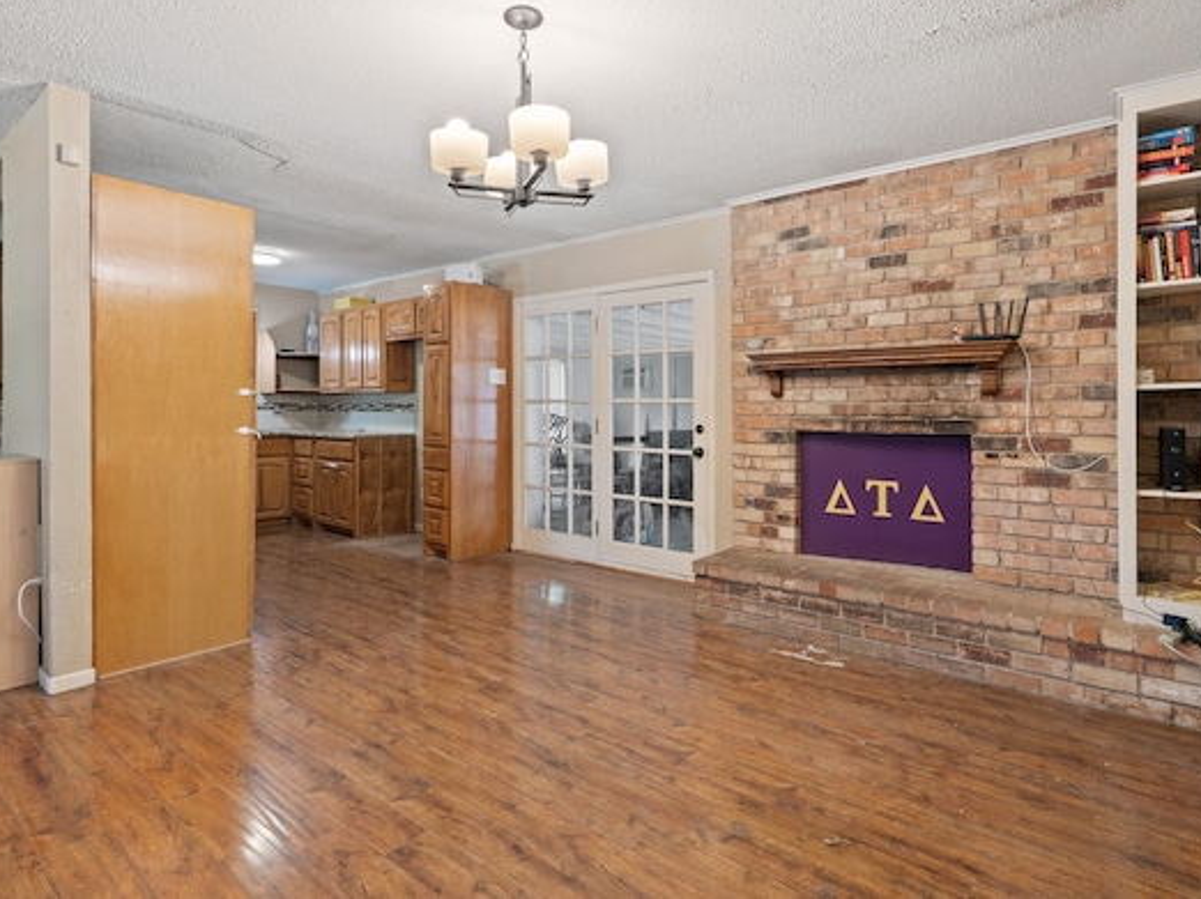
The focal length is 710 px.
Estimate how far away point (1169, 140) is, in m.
2.838
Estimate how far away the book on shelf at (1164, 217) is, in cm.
284.2
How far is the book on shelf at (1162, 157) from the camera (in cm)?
282.7
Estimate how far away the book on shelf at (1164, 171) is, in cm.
282.9
